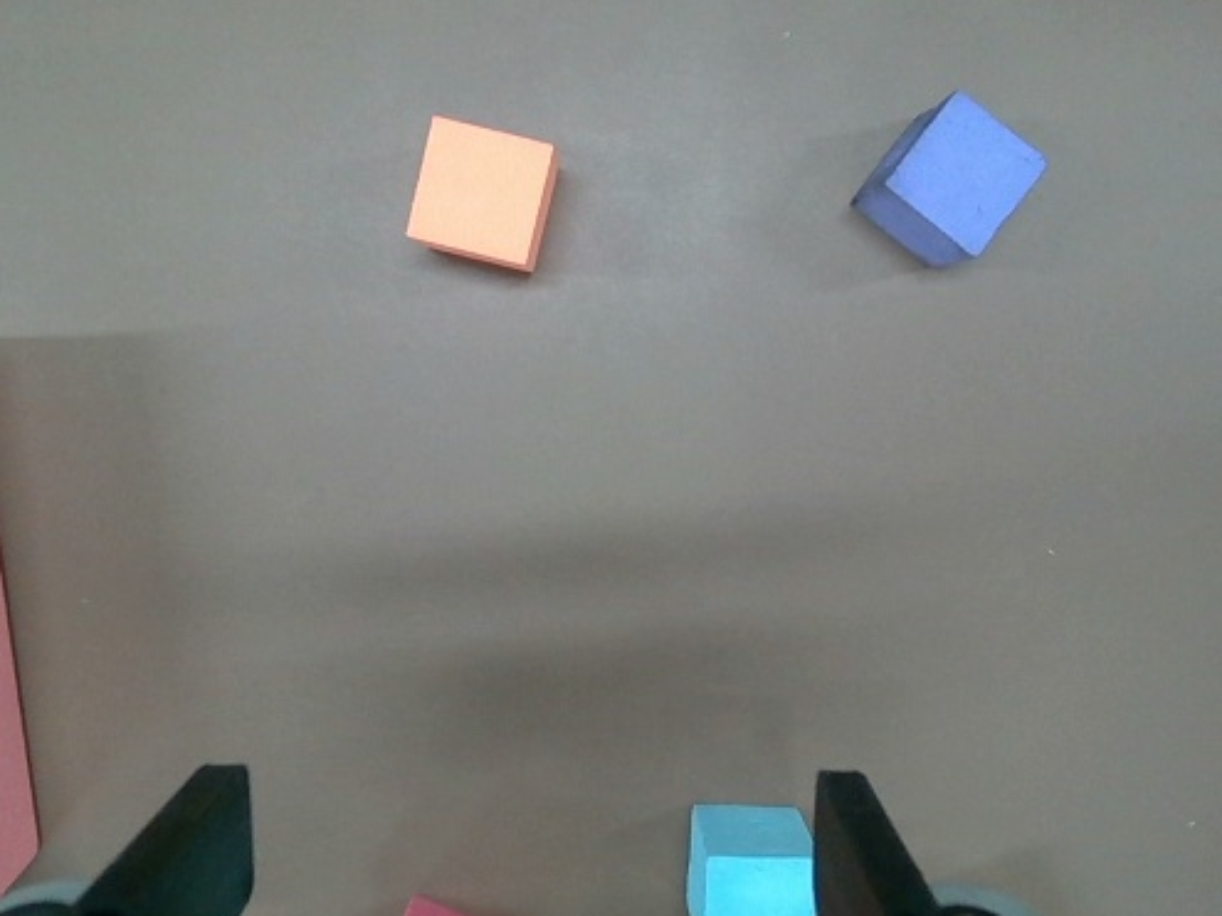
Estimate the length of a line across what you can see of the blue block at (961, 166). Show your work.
Physical span ≈ 7.3 cm
Opposite edges: (903, 243), (996, 122)
Apparent span = √((996 - 903)² + (243 - 122)²) = 153 px
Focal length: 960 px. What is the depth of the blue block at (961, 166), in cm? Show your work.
Depth = focal length · physical span / apparent span = 960 · 7.3 / 153 = 45.8 cm
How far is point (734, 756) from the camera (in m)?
0.547
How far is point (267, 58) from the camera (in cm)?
50.6
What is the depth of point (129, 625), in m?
0.534
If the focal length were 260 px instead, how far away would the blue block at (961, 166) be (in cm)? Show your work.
Depth = focal length · physical span / apparent span = 260 · 7.3 / 153 = 12.4 cm
